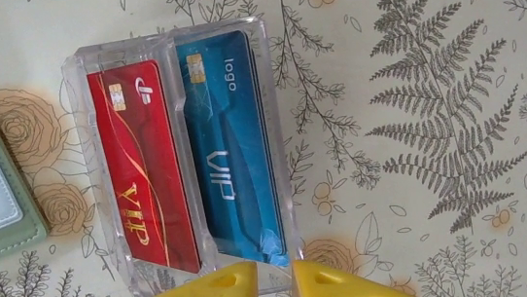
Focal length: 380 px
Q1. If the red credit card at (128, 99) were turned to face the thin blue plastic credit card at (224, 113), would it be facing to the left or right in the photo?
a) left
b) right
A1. b

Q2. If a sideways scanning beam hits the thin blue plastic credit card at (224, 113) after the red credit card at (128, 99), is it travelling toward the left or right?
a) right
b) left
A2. a

